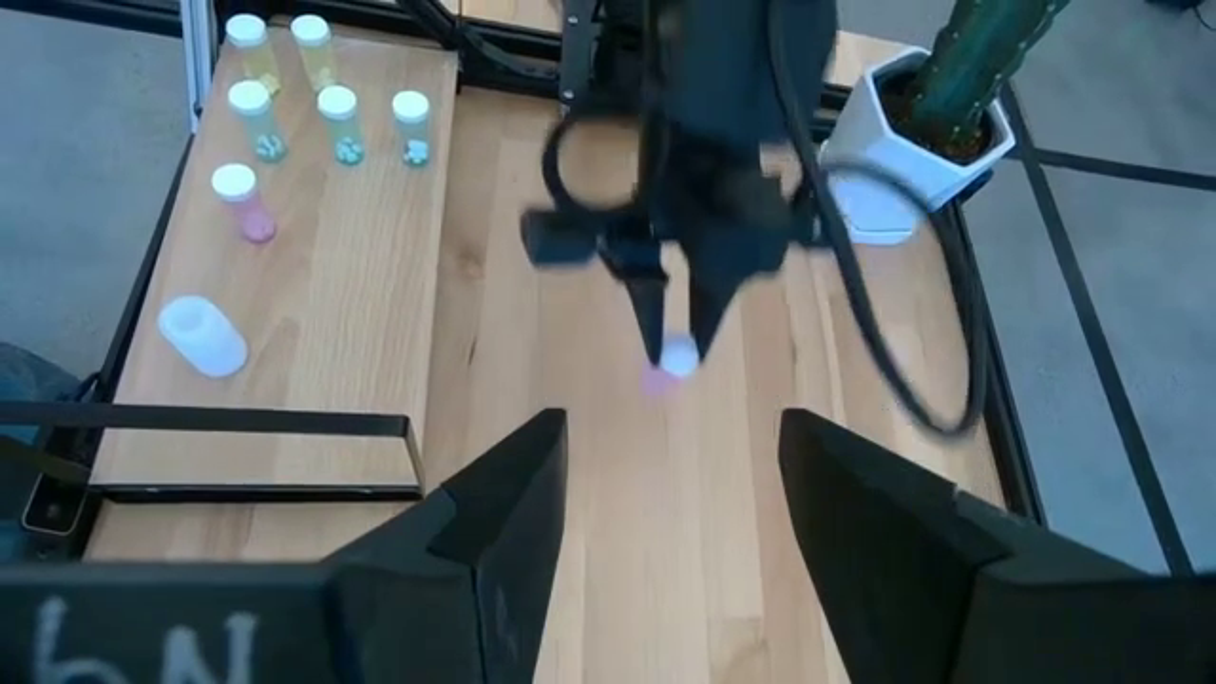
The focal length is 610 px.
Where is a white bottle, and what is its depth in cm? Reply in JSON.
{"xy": [196, 325], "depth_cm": 36.3}
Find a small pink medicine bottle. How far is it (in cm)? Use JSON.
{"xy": [234, 181], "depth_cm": 40.6}
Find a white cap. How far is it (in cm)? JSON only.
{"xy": [411, 105], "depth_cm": 48.2}
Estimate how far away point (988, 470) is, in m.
0.563
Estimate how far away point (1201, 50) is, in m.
2.717
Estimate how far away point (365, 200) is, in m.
0.493
